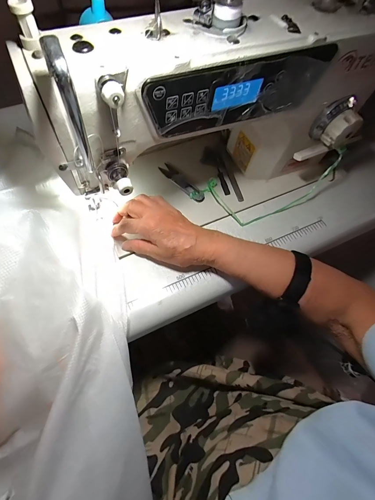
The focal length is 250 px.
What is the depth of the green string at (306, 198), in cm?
40.3
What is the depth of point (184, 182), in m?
0.432
